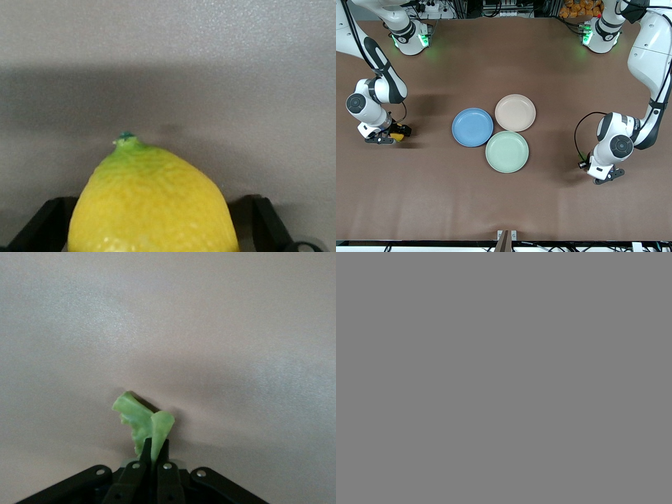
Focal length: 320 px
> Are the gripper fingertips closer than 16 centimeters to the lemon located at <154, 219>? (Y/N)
Y.
